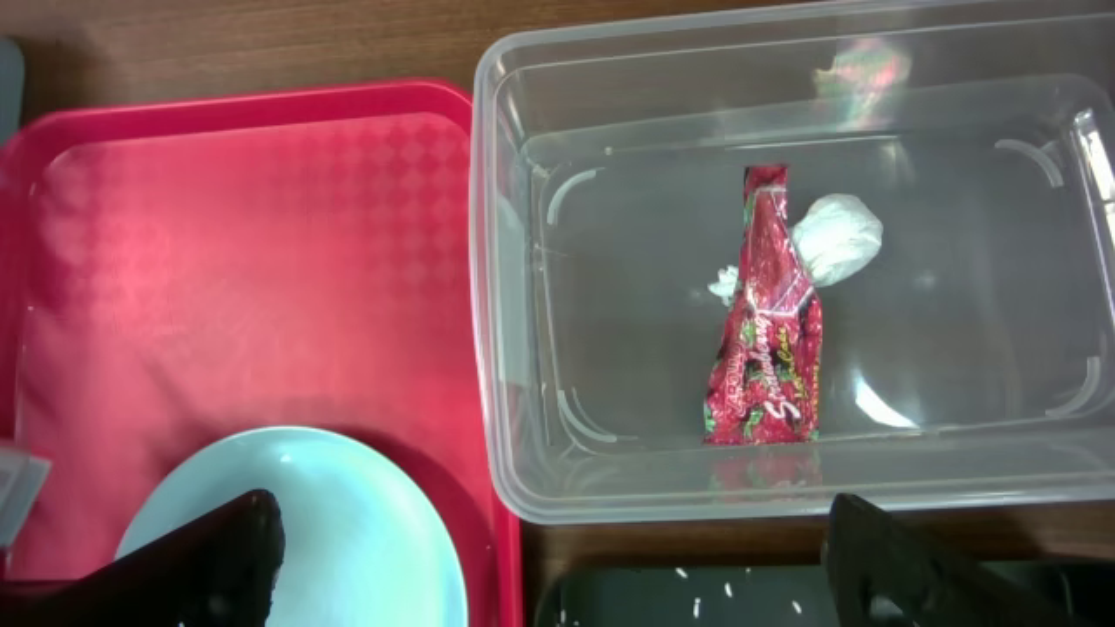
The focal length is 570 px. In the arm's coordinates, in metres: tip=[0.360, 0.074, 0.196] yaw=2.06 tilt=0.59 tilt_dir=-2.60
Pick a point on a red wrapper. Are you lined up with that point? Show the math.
Red wrapper: pixel (760, 401)
Spot straight below the gripper: (566, 440)
Gap right in the image ≈ 0.093 m
Gap up in the image ≈ 0.020 m
Image right, in the arm's axes = (cos(yaw), sin(yaw)) = (cos(2.06), sin(2.06)) = (-0.470, 0.883)
Image up, in the arm's axes = (-sin(yaw), cos(yaw)) = (-0.883, -0.470)
Move = gap right × image right + gap up × image up = 0.093 × (-0.470, 0.883) + 0.020 × (-0.883, -0.470) = (-0.061, 0.073) m
New position = tip + move = (0.360, 0.074) + (-0.061, 0.073) = (0.299, 0.147) m
Length of the move = √((-0.061)² + 0.073²) = 0.095 m
Lined up (within 0.02 m)? 0.095 ≥ 0.02, so no
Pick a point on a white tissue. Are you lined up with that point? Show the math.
White tissue: pixel (838, 232)
Spot straight below the gripper: (566, 440)
Gap right in the image ≈ 0.129 m
Gap up in the image ≈ 0.100 m
Image right, in the arm's axes = (cos(yaw), sin(yaw)) = (cos(2.06), sin(2.06)) = (-0.470, 0.883)
Image up, in the arm's axes = (-sin(yaw), cos(yaw)) = (-0.883, -0.470)
Move = gap right × image right + gap up × image up = 0.129 × (-0.470, 0.883) + 0.100 × (-0.883, -0.470) = (-0.149, 0.067) m
New position = tip + move = (0.360, 0.074) + (-0.149, 0.067) = (0.211, 0.141) m
Length of the move = √((-0.149)² + 0.067²) = 0.163 m
Lined up (within 0.02 m)? 0.163 ≥ 0.02, so no
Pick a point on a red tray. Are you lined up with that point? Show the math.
Red tray: pixel (234, 229)
Spot straight below the gripper: (566, 440)
Gap right in the image ≈ -0.191 m
Gap up in the image ≈ 0.115 m
Image right, in the arm's axes = (cos(yaw), sin(yaw)) = (cos(2.06), sin(2.06)) = (-0.470, 0.883)
Image up, in the arm's axes = (-sin(yaw), cos(yaw)) = (-0.883, -0.470)
Move = gap right × image right + gap up × image up = -0.191 × (-0.470, 0.883) + 0.115 × (-0.883, -0.470) = (-0.012, -0.223) m
New position = tip + move = (0.360, 0.074) + (-0.012, -0.223) = (0.348, -0.149) m
Length of the move = √((-0.012)² + (-0.223)²) = 0.223 m
Lined up (within 0.02 m)? 0.223 ≥ 0.02, so no
